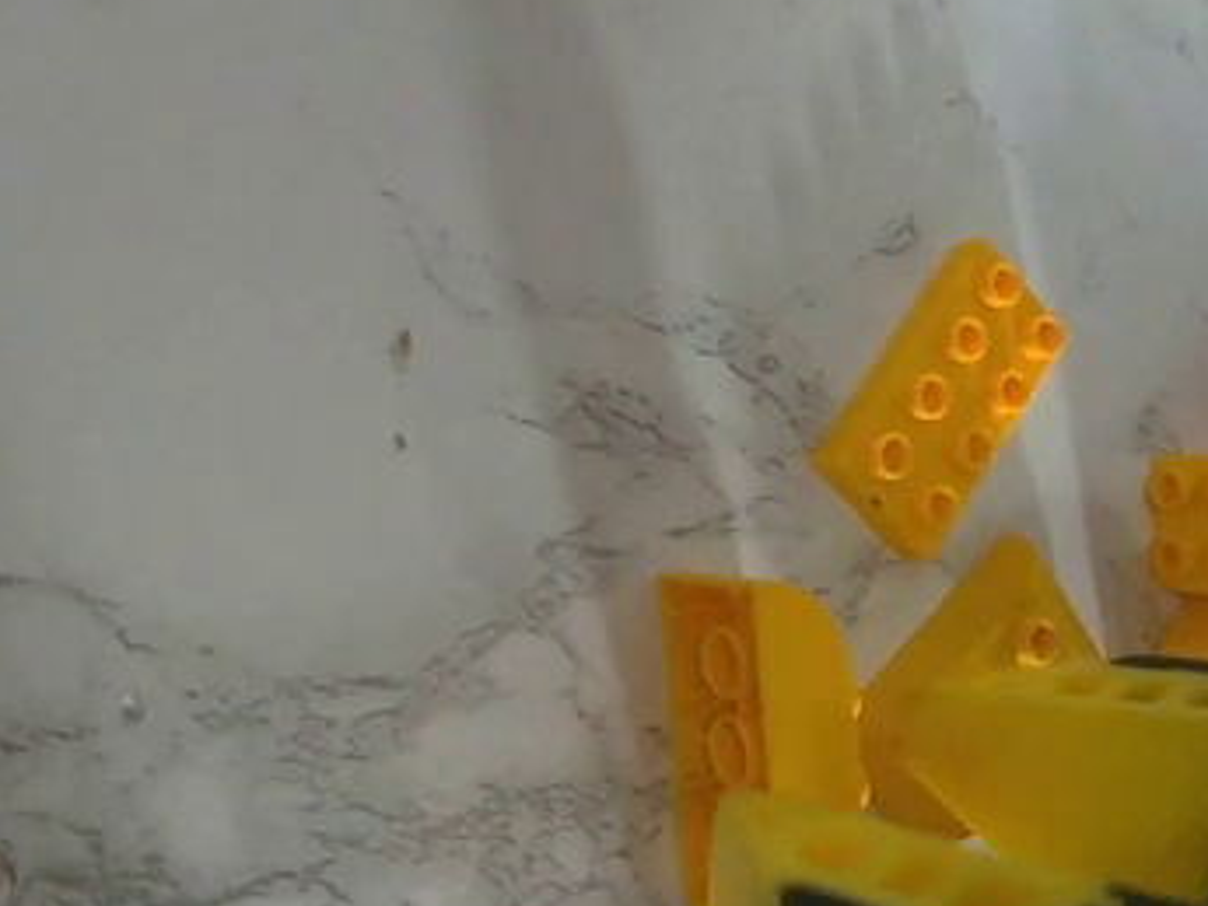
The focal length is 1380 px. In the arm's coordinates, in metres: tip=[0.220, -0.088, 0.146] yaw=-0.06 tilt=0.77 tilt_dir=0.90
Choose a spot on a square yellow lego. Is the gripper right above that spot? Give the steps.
Square yellow lego: pixel (926, 425)
Where the gripper would land: (135, 614)
Offset right in the image ≈ 0.153 m
Offset up in the image ≈ 0.034 m
Image right, in the arm's axes = (cos(yaw), sin(yaw)) = (cos(-0.06), sin(-0.06)) = (0.998, -0.060)
Image up, in the arm's axes = (-sin(yaw), cos(yaw)) = (0.060, 0.998)
Move = offset right × image right + offset up × image up = 0.153 × (0.998, -0.060) + 0.034 × (0.060, 0.998) = (0.155, 0.025) m
Goal = tip + move = (0.220, -0.088) + (0.155, 0.025) = (0.375, -0.063) m
Distance to move = √(0.155² + 0.025²) = 0.157 m
Lined up (within 0.02 m)? 0.157 ≥ 0.02, so no
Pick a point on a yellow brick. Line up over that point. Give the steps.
Yellow brick: pixel (765, 687)
Where the gripper would land: (135, 614)
Offset right in the image ≈ 0.099 m
Offset up in the image ≈ -0.013 m
Image right, in the arm's axes = (cos(yaw), sin(yaw)) = (cos(-0.06), sin(-0.06)) = (0.998, -0.060)
Image up, in the arm's axes = (-sin(yaw), cos(yaw)) = (0.060, 0.998)
Move = offset right × image right + offset up × image up = 0.099 × (0.998, -0.060) + (-0.013) × (0.060, 0.998) = (0.098, -0.019) m
Goal = tip + move = (0.220, -0.088) + (0.098, -0.019) = (0.318, -0.107) m
Distance to move = √(0.098² + (-0.019)²) = 0.100 m
Already lined up (within 0.02 m)? 0.100 ≥ 0.02, so no
